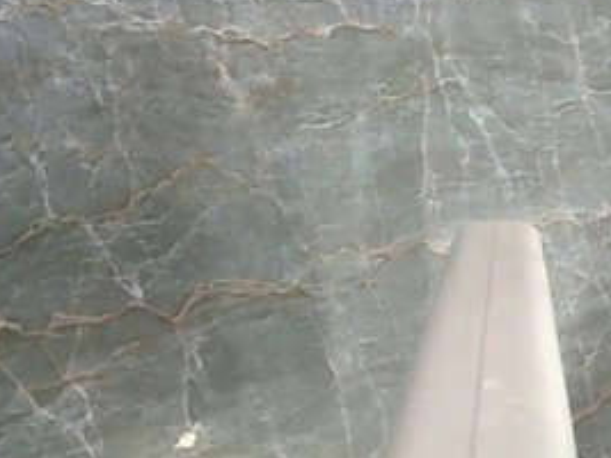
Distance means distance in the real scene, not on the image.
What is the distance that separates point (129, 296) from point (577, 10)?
141 mm

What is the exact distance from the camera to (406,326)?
9.36 inches

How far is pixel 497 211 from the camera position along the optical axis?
25.1 centimetres

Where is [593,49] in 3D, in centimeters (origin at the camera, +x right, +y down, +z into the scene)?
(7.8, -4.9, 26.6)

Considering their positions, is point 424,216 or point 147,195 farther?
point 424,216

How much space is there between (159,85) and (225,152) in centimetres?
1.9

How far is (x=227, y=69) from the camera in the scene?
0.731 ft

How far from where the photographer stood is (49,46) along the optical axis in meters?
0.208

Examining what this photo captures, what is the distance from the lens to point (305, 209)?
0.229m

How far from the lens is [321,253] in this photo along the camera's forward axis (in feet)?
0.753

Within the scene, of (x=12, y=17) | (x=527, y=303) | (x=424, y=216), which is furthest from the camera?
(x=424, y=216)

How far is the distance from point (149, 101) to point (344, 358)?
69mm

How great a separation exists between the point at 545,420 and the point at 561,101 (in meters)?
0.185

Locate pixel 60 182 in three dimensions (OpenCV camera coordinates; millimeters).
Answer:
(-46, -8, 207)

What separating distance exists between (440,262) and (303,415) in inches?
2.00

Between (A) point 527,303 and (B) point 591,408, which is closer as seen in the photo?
(A) point 527,303

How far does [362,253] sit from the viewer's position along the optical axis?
0.768 ft

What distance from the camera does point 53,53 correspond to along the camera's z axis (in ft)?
0.683

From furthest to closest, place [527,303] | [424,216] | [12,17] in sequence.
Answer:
[424,216] > [12,17] > [527,303]

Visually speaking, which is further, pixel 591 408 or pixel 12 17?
pixel 591 408

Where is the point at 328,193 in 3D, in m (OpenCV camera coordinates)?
(0.006, -0.008, 0.231)

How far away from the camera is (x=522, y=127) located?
25.5 centimetres

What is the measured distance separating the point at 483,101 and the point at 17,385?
12.7cm
